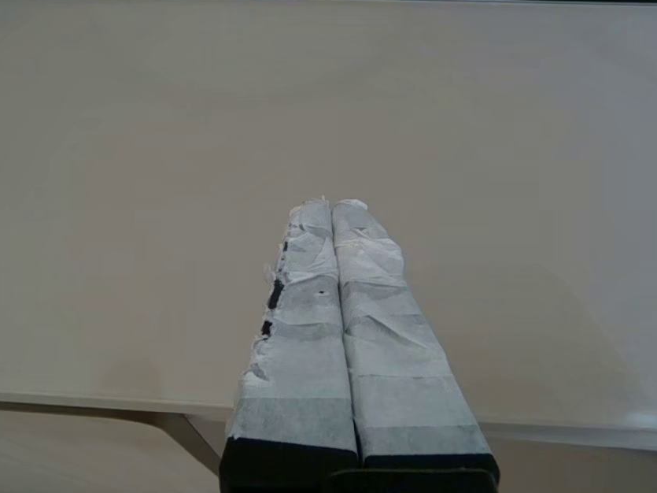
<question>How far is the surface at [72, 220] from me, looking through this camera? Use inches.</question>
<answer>Estimated at 10.0 inches.</answer>
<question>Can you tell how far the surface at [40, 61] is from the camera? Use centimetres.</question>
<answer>Looks like 31.8 centimetres.</answer>
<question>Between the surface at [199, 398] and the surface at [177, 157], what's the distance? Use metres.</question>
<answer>approx 0.138 metres</answer>
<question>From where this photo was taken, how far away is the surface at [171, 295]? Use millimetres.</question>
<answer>Looks like 234 millimetres.</answer>
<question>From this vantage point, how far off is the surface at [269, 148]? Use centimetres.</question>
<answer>Around 28.7 centimetres.</answer>
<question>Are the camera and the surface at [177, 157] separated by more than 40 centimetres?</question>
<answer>No</answer>
